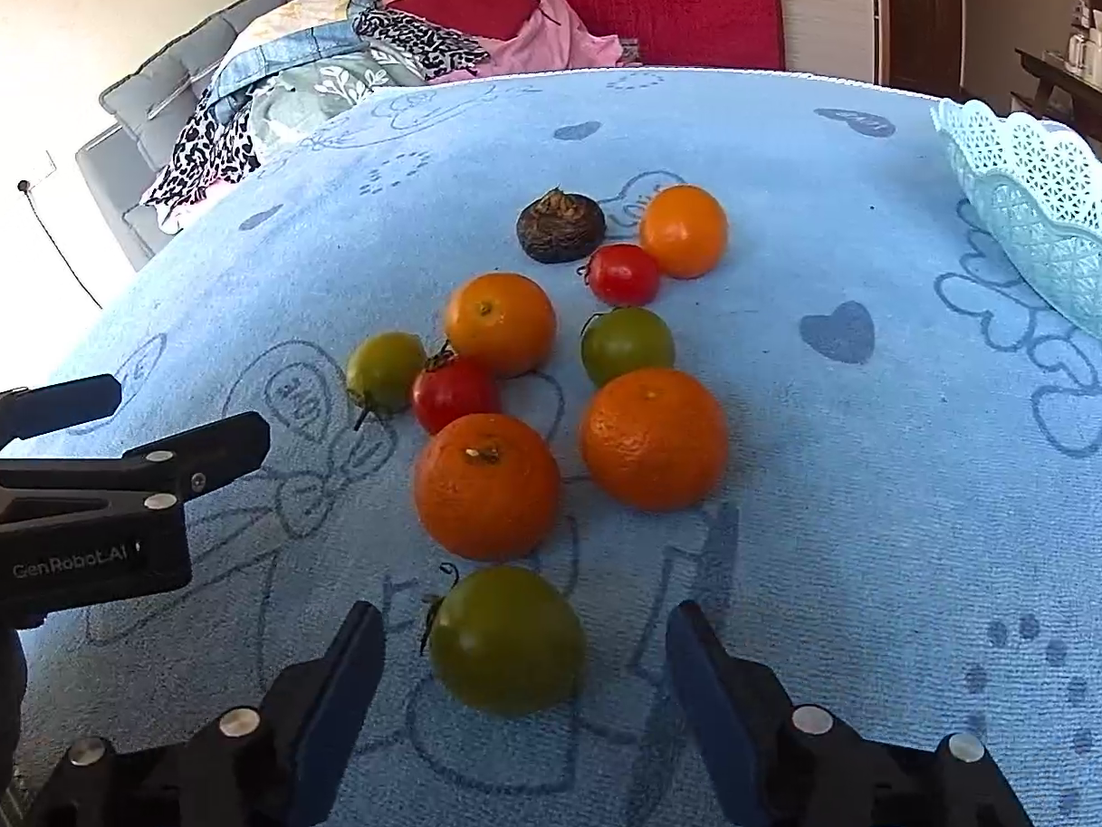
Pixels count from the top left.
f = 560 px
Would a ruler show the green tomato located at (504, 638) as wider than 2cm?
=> Yep.
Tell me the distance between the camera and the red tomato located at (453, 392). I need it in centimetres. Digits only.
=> 16.4
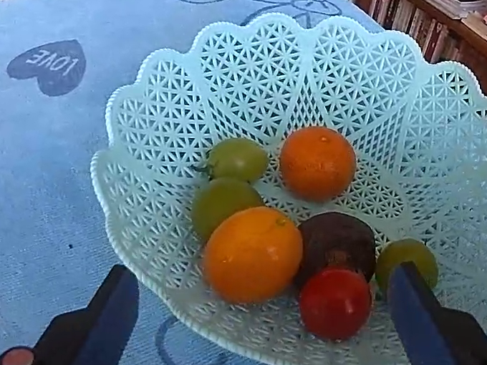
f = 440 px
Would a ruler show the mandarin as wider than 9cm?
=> Nope.
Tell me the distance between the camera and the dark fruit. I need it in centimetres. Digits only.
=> 18.5
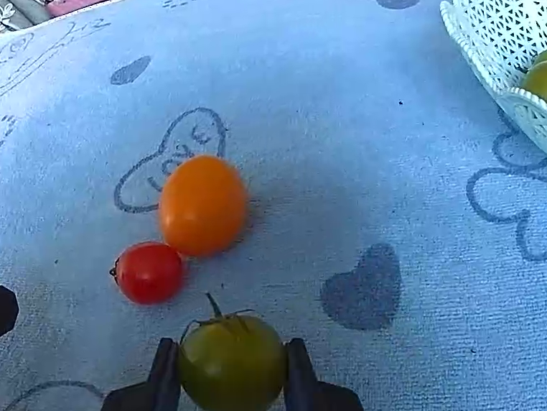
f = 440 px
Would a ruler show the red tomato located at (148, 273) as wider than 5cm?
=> Nope.
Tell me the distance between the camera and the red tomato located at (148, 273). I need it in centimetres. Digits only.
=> 17.1
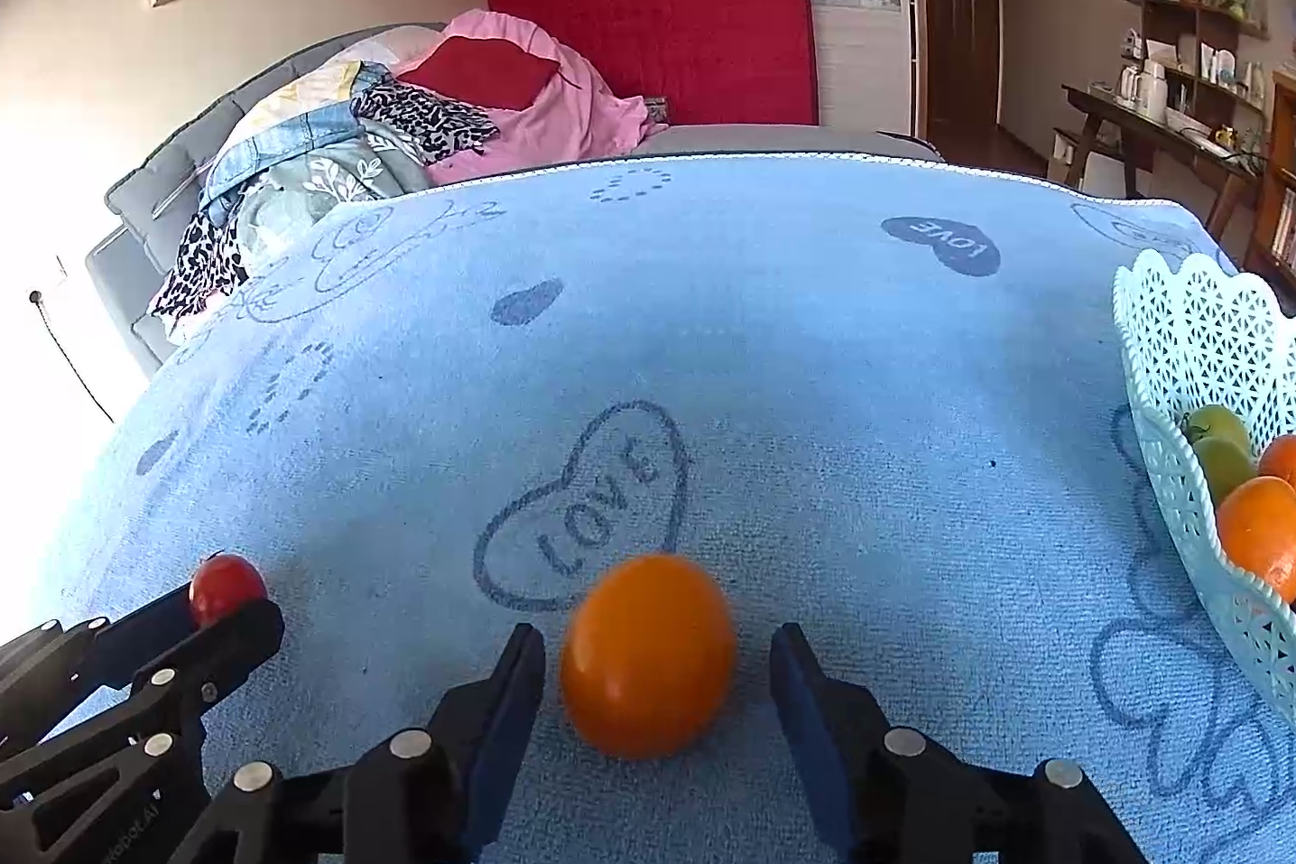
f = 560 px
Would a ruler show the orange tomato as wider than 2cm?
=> Yep.
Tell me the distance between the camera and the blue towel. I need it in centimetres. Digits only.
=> 20.3
